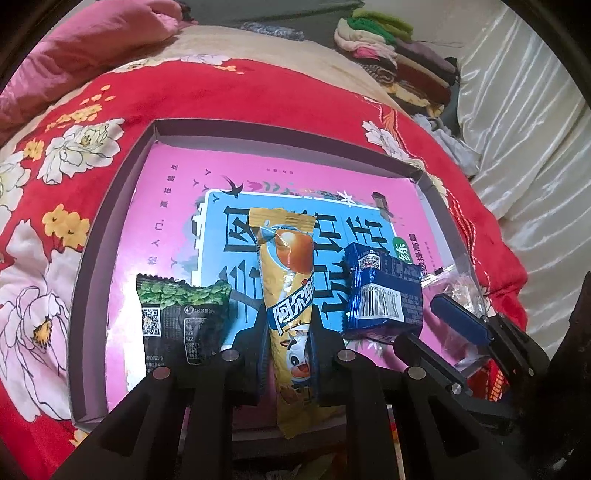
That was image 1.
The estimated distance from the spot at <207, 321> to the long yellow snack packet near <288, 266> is 4.5 centimetres.
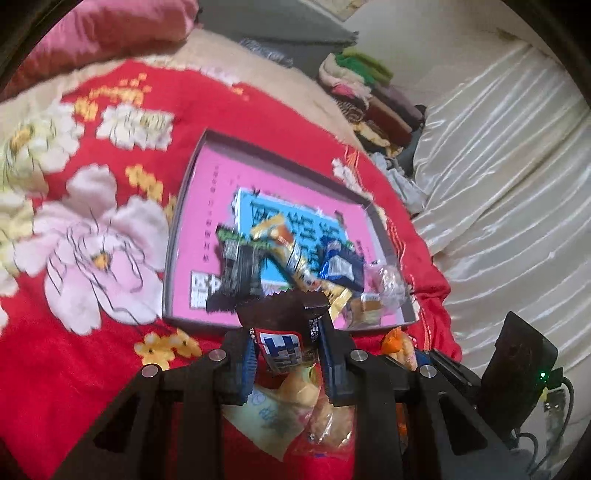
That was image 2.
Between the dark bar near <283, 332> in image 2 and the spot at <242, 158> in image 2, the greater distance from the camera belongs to the spot at <242, 158> in image 2.
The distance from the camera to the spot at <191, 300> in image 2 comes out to 15.8 centimetres.
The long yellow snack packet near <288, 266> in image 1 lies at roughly 10.5 centimetres from the camera.
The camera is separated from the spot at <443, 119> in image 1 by 116.3 centimetres.
